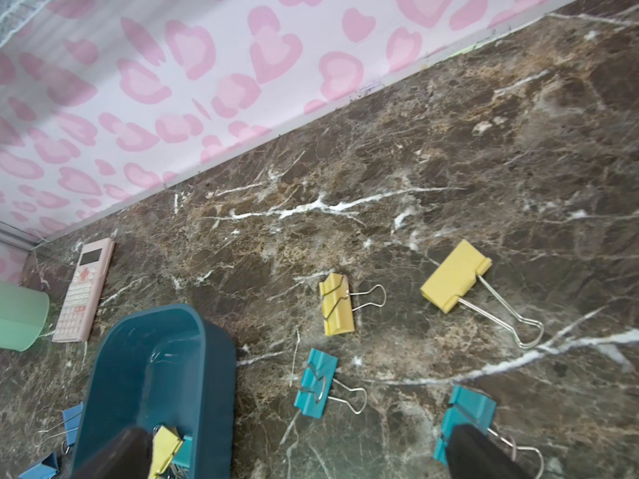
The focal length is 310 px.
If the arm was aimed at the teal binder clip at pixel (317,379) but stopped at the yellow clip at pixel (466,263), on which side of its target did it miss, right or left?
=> right
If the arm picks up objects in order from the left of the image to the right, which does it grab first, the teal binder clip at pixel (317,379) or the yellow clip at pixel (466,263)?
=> the teal binder clip
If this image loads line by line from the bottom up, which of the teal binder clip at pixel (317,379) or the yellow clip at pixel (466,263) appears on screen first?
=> the teal binder clip
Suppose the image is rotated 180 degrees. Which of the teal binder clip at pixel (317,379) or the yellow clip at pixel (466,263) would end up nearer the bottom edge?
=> the yellow clip
